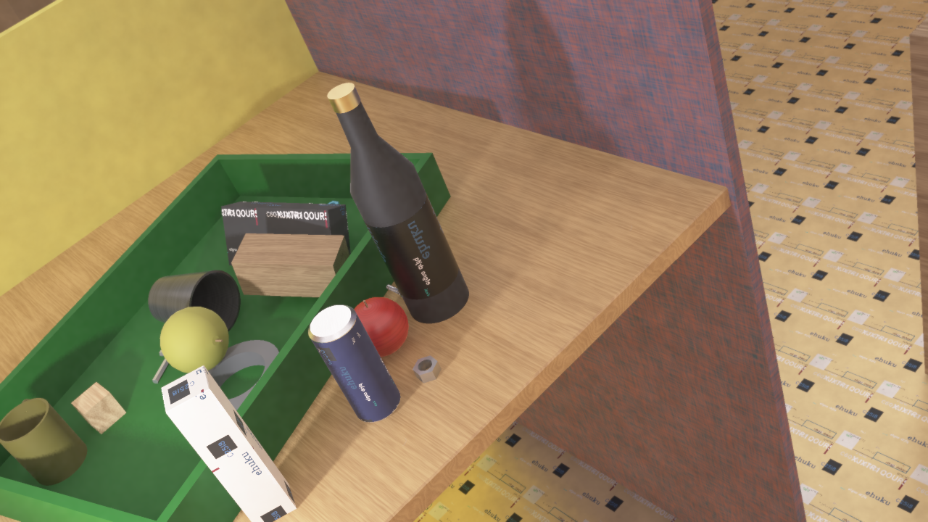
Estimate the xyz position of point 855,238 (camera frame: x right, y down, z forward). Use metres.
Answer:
(0.950, -0.054, 2.314)

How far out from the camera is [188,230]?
4.667ft

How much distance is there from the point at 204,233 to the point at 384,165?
0.545m

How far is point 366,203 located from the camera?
102.1cm

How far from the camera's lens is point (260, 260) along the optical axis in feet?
3.873

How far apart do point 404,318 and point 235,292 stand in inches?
11.20

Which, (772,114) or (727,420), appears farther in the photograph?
(772,114)

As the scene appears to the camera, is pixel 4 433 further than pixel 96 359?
No

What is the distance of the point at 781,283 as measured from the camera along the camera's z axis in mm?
2283

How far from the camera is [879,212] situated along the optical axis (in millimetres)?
2356

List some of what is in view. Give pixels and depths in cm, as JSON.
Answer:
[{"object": "mug", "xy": [43, 444], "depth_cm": 109.3}, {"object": "block", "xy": [98, 407], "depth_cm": 115.6}]

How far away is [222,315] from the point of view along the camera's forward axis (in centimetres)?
125.9

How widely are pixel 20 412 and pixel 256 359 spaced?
0.920 ft

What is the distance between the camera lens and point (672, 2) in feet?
3.321

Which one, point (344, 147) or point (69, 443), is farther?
point (344, 147)

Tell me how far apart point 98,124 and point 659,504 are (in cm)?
127.0

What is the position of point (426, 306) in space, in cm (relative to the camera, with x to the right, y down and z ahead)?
(-4.3, 5.3, 110.9)

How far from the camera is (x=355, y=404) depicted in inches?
39.90
